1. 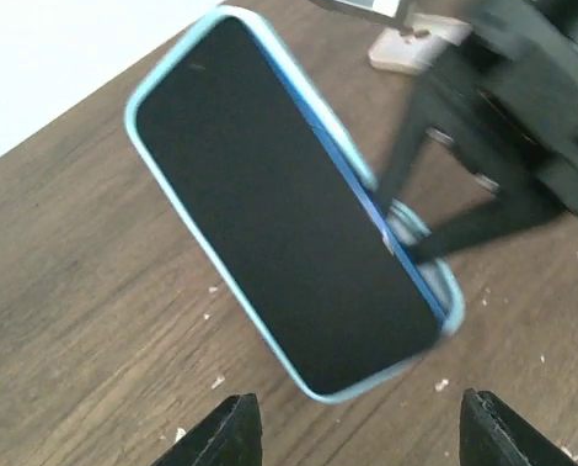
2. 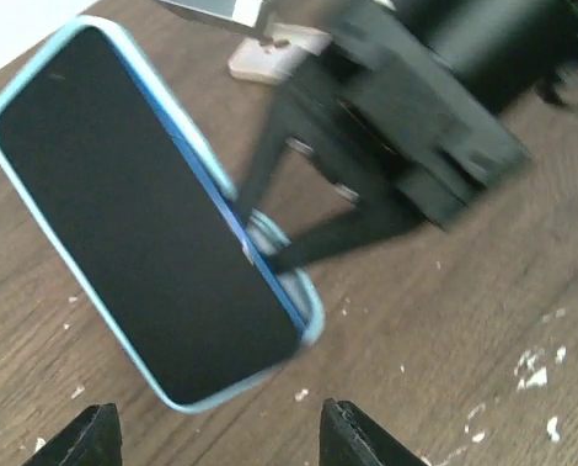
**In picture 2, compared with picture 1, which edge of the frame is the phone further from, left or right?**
right

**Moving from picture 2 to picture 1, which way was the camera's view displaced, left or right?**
left

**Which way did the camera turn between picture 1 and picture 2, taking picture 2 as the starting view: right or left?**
left

